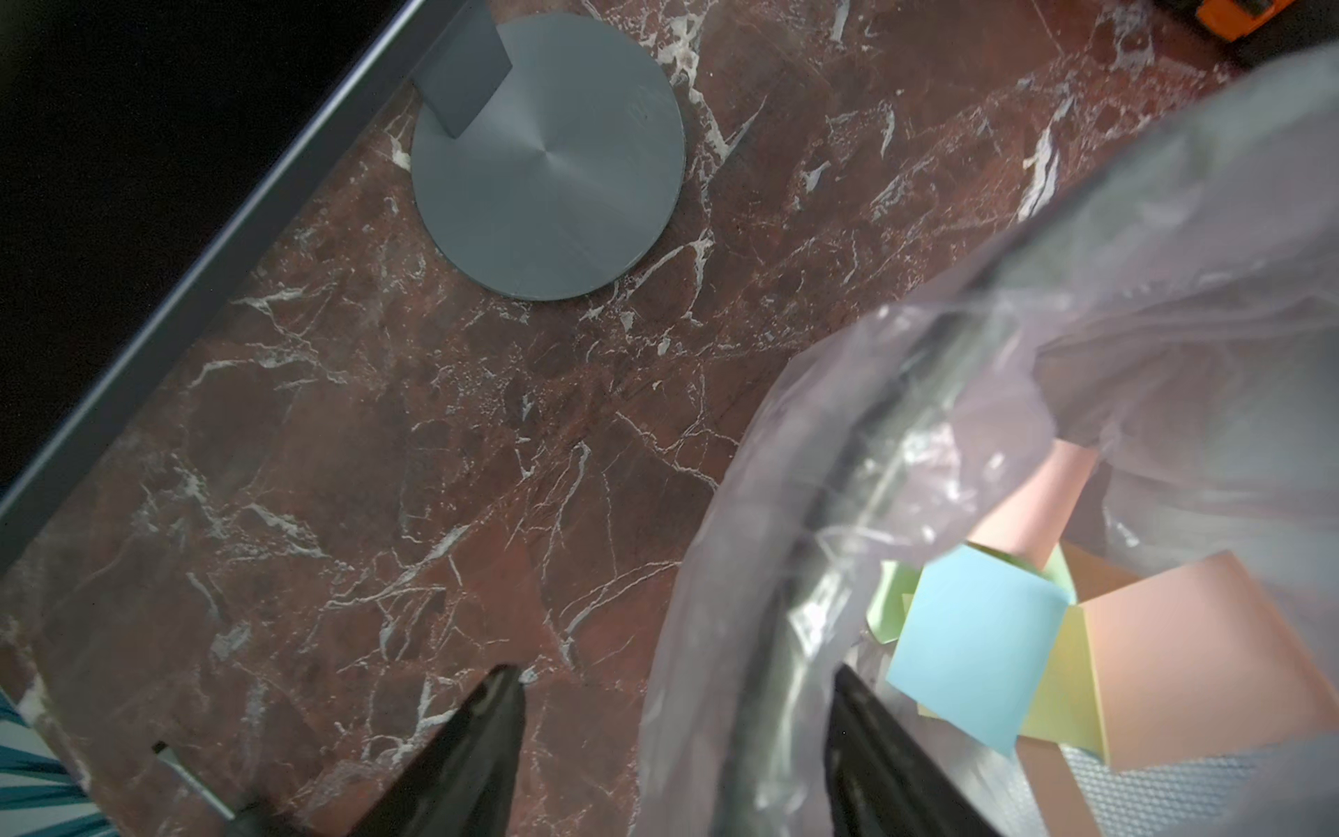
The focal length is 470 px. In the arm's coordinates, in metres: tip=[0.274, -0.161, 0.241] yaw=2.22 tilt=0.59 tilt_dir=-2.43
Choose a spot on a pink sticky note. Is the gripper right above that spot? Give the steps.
Pink sticky note: pixel (1020, 530)
Spot straight below the gripper: (683, 534)
Offset right in the image ≈ 0.148 m
Offset up in the image ≈ 0.015 m
Image right, in the arm's axes = (cos(yaw), sin(yaw)) = (cos(2.22), sin(2.22)) = (-0.605, 0.797)
Image up, in the arm's axes = (-sin(yaw), cos(yaw)) = (-0.797, -0.605)
Move = offset right * image right + offset up * image up = 0.148 * (-0.605, 0.797) + 0.015 * (-0.797, -0.605) = (-0.101, 0.109) m
New position = tip + move = (0.274, -0.161) + (-0.101, 0.109) = (0.173, -0.052) m
Distance to move = sqrt((-0.101)^2 + 0.109^2) = 0.149 m
Lined up (within 0.02 m)? 0.149 >= 0.02, so no
